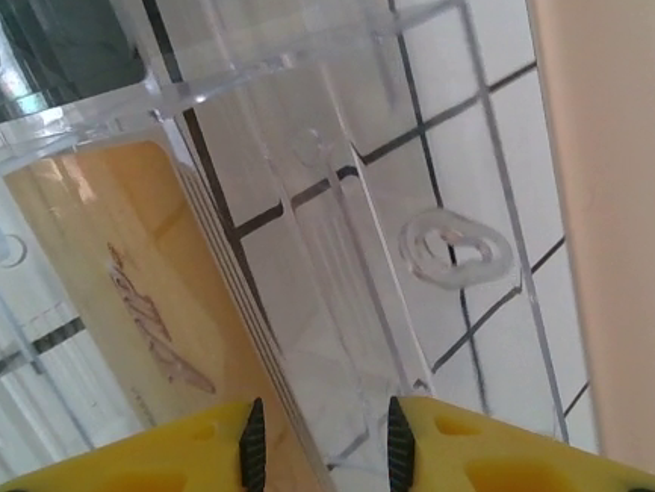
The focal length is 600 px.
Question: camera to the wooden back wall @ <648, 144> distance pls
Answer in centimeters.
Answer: 31.4 centimeters

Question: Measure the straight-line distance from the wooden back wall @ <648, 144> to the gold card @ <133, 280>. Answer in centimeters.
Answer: 29.6 centimeters

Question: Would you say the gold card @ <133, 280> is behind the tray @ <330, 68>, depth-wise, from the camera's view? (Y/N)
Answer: N

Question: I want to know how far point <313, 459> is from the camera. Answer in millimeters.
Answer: 112 millimeters

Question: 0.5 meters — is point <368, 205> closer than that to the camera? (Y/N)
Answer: Y

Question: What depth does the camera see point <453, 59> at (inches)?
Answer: 9.9 inches

